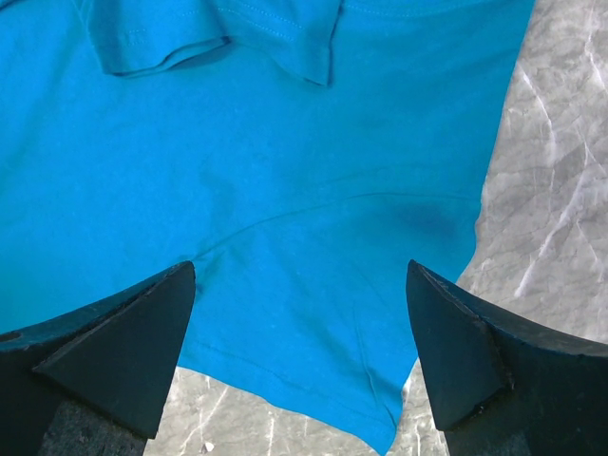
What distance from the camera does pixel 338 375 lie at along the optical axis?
9.93 inches

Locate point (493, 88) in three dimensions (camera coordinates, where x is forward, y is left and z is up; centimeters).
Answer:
(21.1, -10.4, 7.8)

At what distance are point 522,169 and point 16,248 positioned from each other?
1.124 ft

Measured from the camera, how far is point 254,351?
0.257 meters

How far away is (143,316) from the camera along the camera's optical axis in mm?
105

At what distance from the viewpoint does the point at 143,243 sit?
25.3 cm

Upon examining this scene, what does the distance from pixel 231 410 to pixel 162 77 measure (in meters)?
0.233

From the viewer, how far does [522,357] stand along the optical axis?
0.066 metres

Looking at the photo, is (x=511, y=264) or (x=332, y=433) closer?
(x=511, y=264)

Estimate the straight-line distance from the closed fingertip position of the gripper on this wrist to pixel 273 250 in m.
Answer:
0.096

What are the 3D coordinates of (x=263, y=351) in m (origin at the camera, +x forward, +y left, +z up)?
(0.256, 0.033, -0.086)

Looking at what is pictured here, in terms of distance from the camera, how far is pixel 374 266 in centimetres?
23.8

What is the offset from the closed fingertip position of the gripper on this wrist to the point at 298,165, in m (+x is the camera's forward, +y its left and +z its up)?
(0.082, 0.003, 0.056)

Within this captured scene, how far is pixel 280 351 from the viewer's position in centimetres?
25.5

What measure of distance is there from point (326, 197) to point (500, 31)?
134 mm

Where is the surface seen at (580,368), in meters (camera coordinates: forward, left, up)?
(0.052, -0.038, -0.020)

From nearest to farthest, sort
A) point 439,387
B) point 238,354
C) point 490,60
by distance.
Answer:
point 439,387, point 490,60, point 238,354

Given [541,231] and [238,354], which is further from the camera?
[238,354]

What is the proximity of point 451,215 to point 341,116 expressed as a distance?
89mm

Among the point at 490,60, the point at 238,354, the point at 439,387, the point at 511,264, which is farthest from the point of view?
the point at 238,354

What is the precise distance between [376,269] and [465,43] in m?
0.141

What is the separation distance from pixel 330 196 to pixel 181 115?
0.106 meters

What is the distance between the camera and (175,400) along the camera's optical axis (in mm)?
274

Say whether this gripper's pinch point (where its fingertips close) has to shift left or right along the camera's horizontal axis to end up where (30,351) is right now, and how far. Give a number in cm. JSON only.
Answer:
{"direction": "left", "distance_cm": 4.4}

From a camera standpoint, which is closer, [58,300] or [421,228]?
[421,228]

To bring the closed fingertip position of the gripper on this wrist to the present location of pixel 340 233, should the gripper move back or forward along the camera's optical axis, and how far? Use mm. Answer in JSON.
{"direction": "forward", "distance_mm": 87}

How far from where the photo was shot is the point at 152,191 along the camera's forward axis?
245mm
